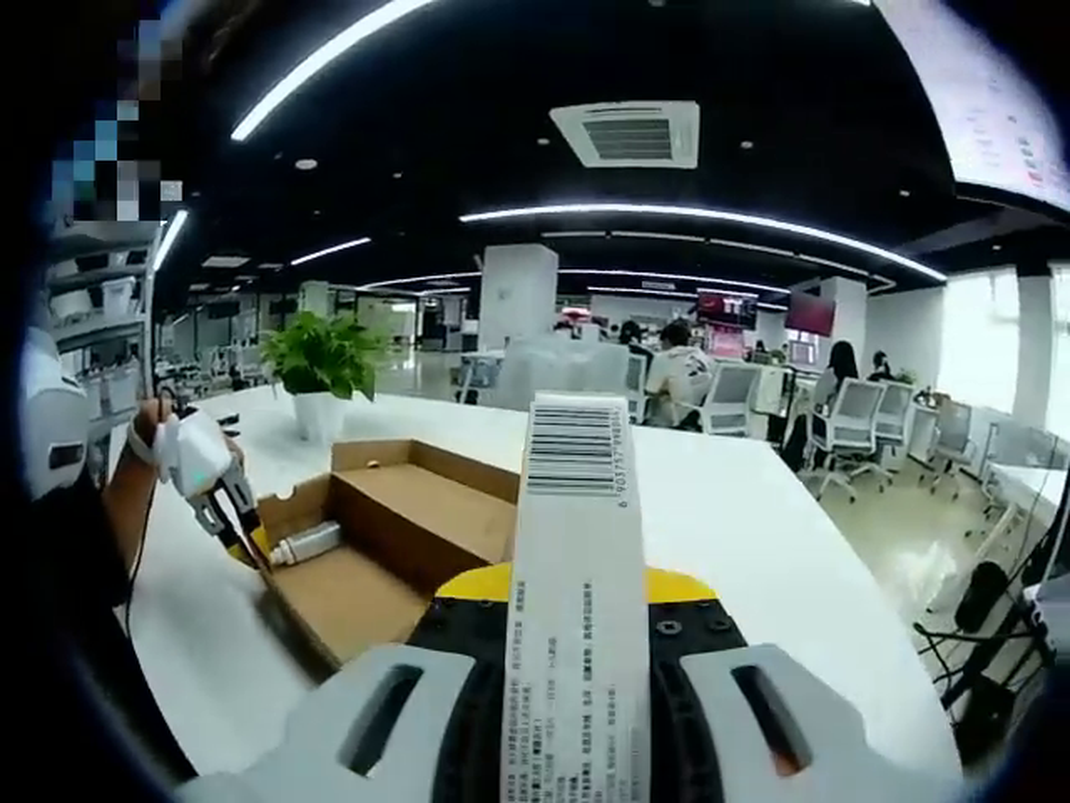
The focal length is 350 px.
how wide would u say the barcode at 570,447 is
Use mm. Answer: Just about 21 millimeters.
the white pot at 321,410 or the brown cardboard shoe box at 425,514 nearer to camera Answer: The brown cardboard shoe box sits closer.
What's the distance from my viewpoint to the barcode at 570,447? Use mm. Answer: 89 millimeters.
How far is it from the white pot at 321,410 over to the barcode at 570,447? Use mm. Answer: That's roughly 871 millimeters.
